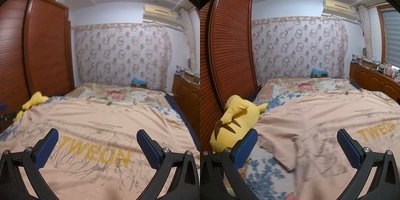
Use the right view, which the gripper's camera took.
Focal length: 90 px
<question>Tell which is farther away: the yellow plush toy at [235, 121] or point [255, 80]. Use a full sentence.</question>
<answer>Between point [255, 80] and the yellow plush toy at [235, 121], the one that lies farther from the camera is point [255, 80].</answer>
<question>Work out how far point [323, 170] is from the camera's viewpoint. Use a full sentence.</question>
<answer>From where the picture was taken, point [323, 170] is about 0.133 m away.</answer>
<question>In this picture, how far from the camera is point [327, 157]? Use a full sentence.</question>
<answer>Relative to the camera, point [327, 157] sits at a depth of 0.158 m.</answer>
<question>Can you tell how far point [307, 85] is from the camera? Use a full sentence.</question>
<answer>In this image, the depth of point [307, 85] is roughly 1.284 m.</answer>
<question>how much further back is point [358, 66] compared to point [278, 126]
Use a full sentence.</question>
<answer>Subtracting the depth of point [278, 126] from that of point [358, 66] gives 1.529 m.</answer>
<question>How far is the yellow plush toy at [235, 121] located from point [307, 85]? Use a full sentence.</question>
<answer>The estimated distance from point [307, 85] to the yellow plush toy at [235, 121] is 1.038 m.</answer>
